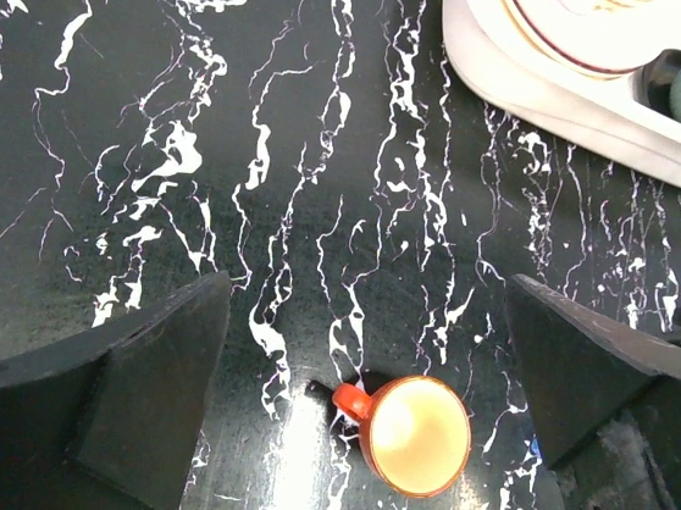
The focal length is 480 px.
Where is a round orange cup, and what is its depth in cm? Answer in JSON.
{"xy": [415, 430], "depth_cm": 27.3}
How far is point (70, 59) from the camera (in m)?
0.32
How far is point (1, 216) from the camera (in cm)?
28.0
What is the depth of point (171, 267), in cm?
30.3
